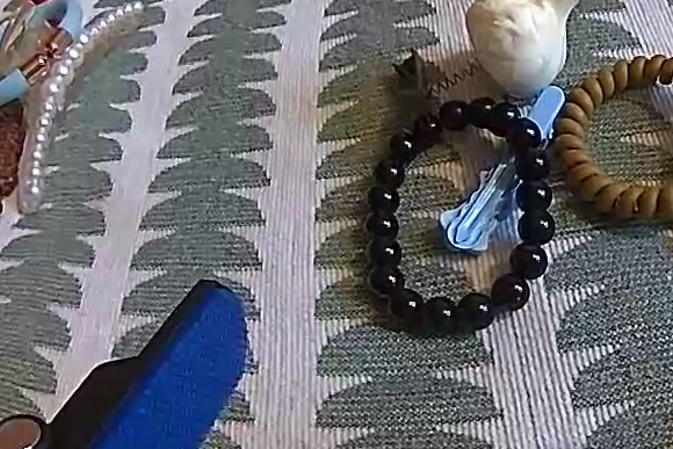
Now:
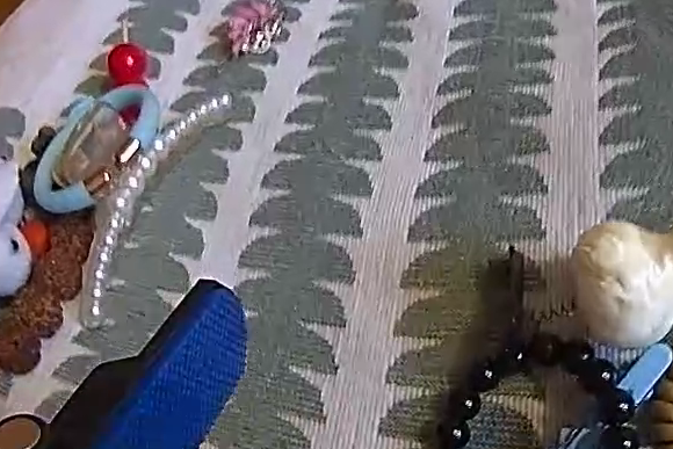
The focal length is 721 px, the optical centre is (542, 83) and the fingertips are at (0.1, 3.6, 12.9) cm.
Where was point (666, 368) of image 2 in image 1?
[561, 106]
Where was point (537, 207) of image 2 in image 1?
[429, 23]
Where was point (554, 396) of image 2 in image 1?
[468, 153]
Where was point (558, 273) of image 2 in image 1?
[455, 61]
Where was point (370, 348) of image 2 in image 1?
[297, 158]
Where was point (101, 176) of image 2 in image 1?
[35, 61]
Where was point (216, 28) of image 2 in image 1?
out of view
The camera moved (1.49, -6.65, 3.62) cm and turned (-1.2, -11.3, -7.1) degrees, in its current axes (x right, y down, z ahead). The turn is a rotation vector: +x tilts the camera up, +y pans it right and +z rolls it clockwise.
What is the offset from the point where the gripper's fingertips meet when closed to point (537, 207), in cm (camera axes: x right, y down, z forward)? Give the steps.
Same point in image 1: (429, 23)
Lens distortion: small
Without the rotation = (429, 23) rotated by (1.2, 11.3, 7.1) degrees = (581, 4)
Shift in y = 4 − 207 = -203 px
Pixels from centre = 4 − 83 = -79 px
Depth = (focal length × move down − pixels from centre × move ahead) ÷ shift = (721 × (-6.65) − (-79) × 3.62) ÷ (-203) = (-4794.65 − (-285.98)) ÷ (-203) = -4508.67 ÷ (-203) = 22.2 cm
Right of the camera = (x − centre x) × depth ÷ focal length = (537 − 542) × 22.2 ÷ 721 = -0.2 cm
Down from the camera = (y − centre y) × depth ÷ focal length = (207 − 83) × 22.2 ÷ 721 = 3.8 cm
Offset = (right, down, depth) − fingertips = (-0.2, 3.8, 22.2) − (0.1, 3.6, 12.9) = (-0.3, 0.2, 9.3) cm
Between the fingers? no
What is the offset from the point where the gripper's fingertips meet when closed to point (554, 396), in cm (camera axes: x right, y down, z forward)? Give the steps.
Same point in image 1: (468, 153)
Lens distortion: too large to triangulate
Estimated depth ≈ 17.9 cm
Right of the camera ≈ 0.3 cm
Down from the camera ≈ 8.3 cm
Offset = (right, down, depth) − fingertips = (0.3, 8.3, 17.9) − (0.1, 3.6, 12.9) = (0.2, 4.7, 5.0) cm
Between the fingers? no
